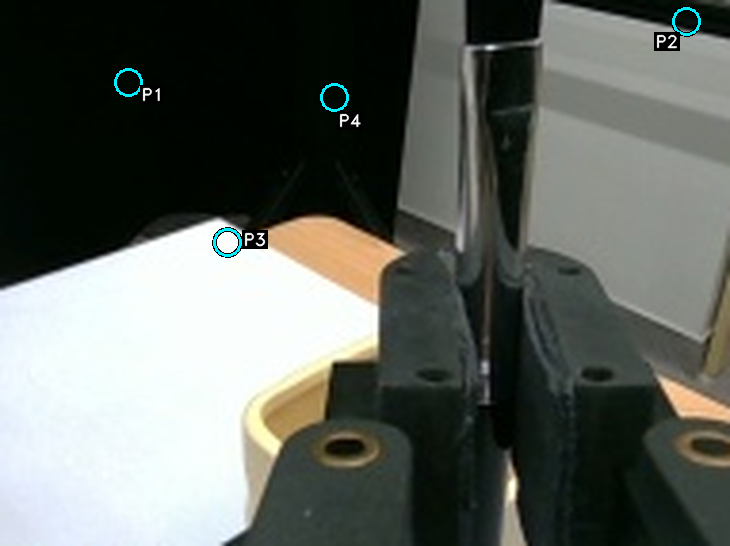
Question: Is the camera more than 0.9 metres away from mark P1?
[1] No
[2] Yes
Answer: 2

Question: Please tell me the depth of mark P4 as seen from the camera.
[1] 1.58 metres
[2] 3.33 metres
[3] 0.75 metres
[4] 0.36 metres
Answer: 1

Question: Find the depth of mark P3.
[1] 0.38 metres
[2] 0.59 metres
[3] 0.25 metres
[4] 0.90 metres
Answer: 2

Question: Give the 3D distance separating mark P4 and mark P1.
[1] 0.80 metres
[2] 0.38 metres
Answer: 2

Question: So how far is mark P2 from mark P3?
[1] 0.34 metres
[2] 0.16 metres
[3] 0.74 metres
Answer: 3

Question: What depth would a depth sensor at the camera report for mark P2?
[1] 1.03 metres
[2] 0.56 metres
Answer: 1

